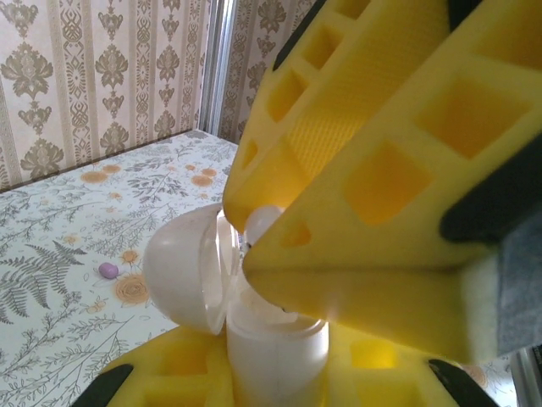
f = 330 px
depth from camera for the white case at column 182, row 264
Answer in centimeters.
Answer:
6.1 centimeters
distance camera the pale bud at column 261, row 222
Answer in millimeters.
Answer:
66 millimeters
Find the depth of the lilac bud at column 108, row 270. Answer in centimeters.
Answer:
37.9 centimeters
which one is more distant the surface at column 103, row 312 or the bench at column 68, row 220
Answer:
the bench at column 68, row 220
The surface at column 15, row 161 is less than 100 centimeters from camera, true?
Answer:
yes
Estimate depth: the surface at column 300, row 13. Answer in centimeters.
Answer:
68.9 centimeters
